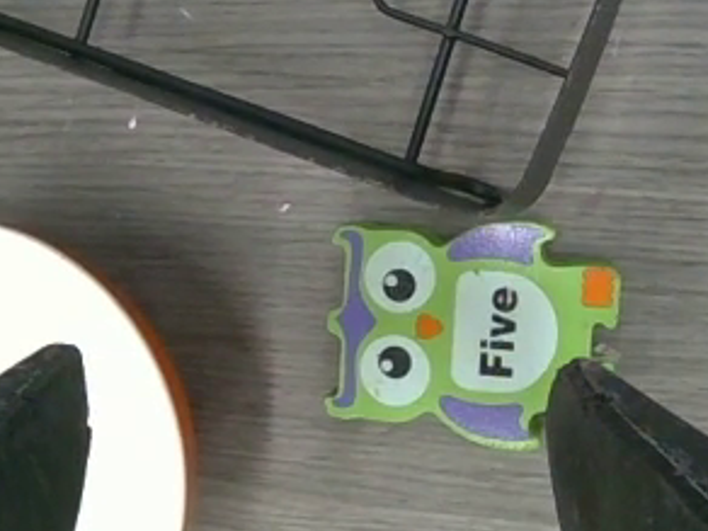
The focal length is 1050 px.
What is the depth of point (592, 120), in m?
0.260
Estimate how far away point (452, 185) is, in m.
0.268
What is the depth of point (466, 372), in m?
0.253
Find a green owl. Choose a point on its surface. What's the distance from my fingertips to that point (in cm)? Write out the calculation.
Where the fingertips would meet: pixel (315, 383), depth ≈ 14.9 cm
Green owl: pixel (459, 326), depth ≈ 25.3 cm
Forward = object depth − fingertip depth = 25.3 − 14.9 = 10.4 cm
Right of the fingertips ≈ 3.3 cm
Down from the fingertips ≈ -0.1 cm
Total distance = √(forward² + right² + down²) = √(10.4² + 3.3² + (-0.1)²) = 10.9 cm
